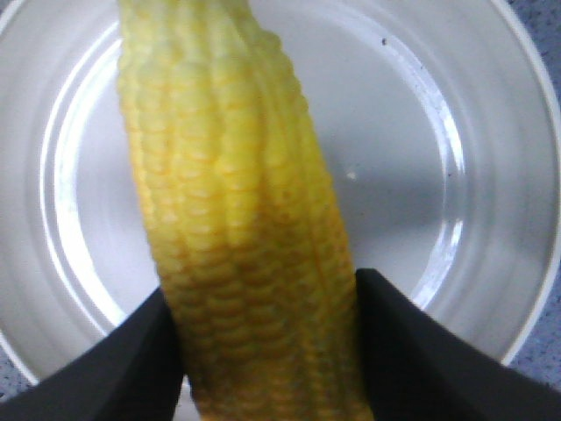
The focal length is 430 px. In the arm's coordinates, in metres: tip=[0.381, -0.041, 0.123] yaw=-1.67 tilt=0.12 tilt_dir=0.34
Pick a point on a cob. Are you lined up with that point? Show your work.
Cob: at (244, 224)
Where the gripper would land: (272, 298)
Gap right in the picture: about -0.005 m
Gap up in the picture: about 0.032 m
Picture right, in the arm's axes = (cos(yaw), sin(yaw)) = (cos(-1.67), sin(-1.67)) = (-0.099, -0.995)
Picture up, in the arm's axes = (-sin(yaw), cos(yaw)) = (0.995, -0.099)
Move = gap right * picture right + gap up * picture up = -0.005 * (-0.099, -0.995) + 0.032 * (0.995, -0.099) = (0.032, 0.002) m
Target = tip + move = (0.381, -0.041) + (0.032, 0.002) = (0.413, -0.039) m
Length of the move = sqrt(0.032^2 + 0.002^2) = 0.032 m
Lined up (within 0.02 m)? 0.032 >= 0.02, so no
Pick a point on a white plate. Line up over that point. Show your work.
White plate: at (435, 109)
Where the gripper would land: (272, 298)
Gap right in the picture: about 0.053 m
Gap up in the picture: about 0.050 m
Picture right, in the arm's axes = (cos(yaw), sin(yaw)) = (cos(-1.67), sin(-1.67)) = (-0.099, -0.995)
Picture up, in the arm's axes = (-sin(yaw), cos(yaw)) = (0.995, -0.099)
Move = gap right * picture right + gap up * picture up = 0.053 * (-0.099, -0.995) + 0.050 * (0.995, -0.099) = (0.045, -0.058) m
Target = tip + move = (0.381, -0.041) + (0.045, -0.058) = (0.426, -0.099) m
Length of the move = sqrt(0.045^2 + (-0.058)^2) = 0.073 m
Already lined up (within 0.02 m)? 0.073 >= 0.02, so no
